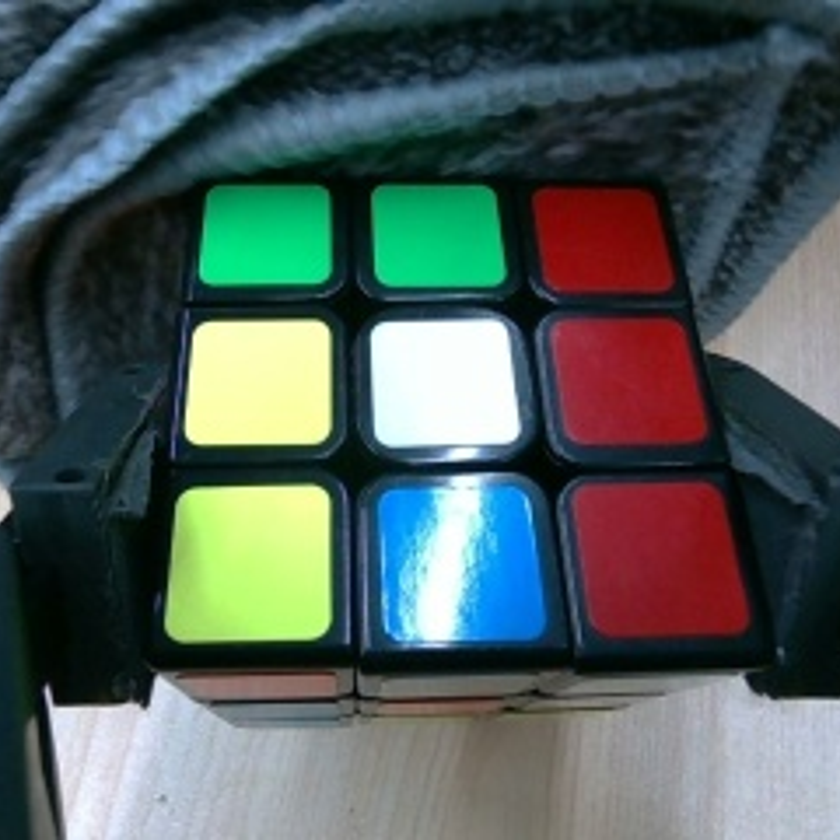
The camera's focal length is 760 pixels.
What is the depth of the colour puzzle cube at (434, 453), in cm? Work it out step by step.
Actual span: about 6.0 cm
Edge pixels: (169, 453), (726, 453)
Span in pixels = 726 - 169 = 557 px
Depth = focal length * actual span / span in pixels = 760 * 6.0 / 557 = 8.2 cm
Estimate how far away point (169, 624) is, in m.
0.075
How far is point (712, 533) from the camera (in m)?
0.078
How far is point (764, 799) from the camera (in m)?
0.144
